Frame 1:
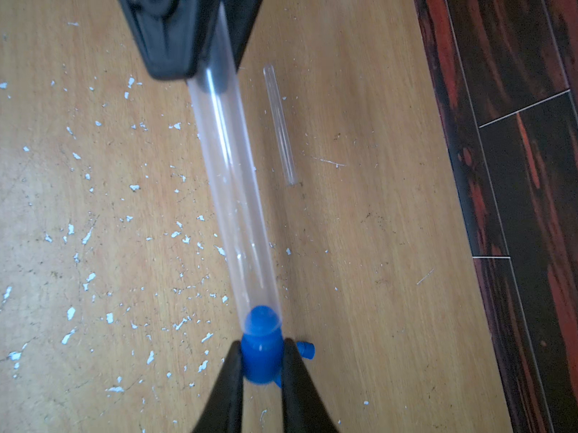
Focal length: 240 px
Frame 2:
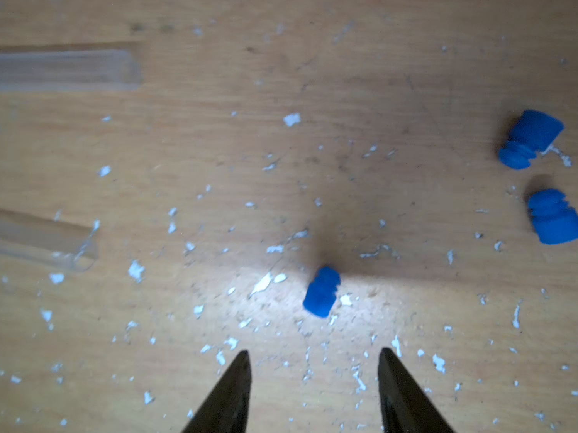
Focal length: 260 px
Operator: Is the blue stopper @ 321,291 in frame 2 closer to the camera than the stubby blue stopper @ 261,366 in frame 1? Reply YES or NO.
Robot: NO
